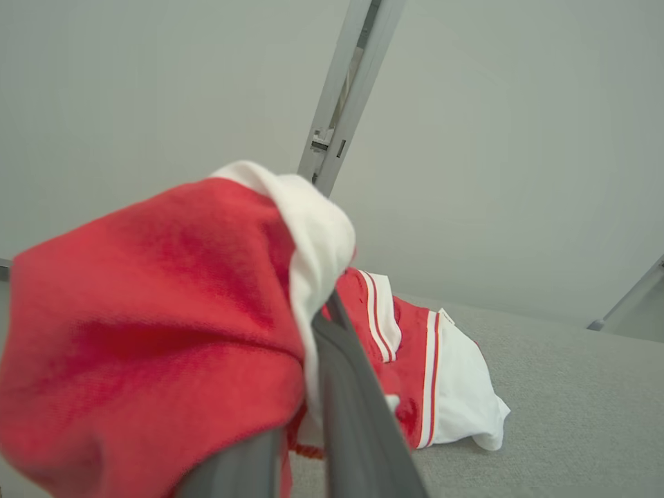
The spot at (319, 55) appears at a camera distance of 0.576 m.
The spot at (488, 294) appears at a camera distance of 0.960 m.
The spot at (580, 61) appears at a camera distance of 0.676 m.
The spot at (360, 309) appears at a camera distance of 0.337 m.
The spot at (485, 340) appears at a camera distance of 0.490 m.
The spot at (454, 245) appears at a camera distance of 0.850 m.
